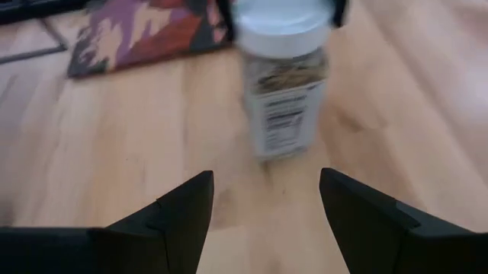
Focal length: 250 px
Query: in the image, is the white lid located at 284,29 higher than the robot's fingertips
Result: Yep.
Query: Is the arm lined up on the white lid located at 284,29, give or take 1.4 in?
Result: Nope.
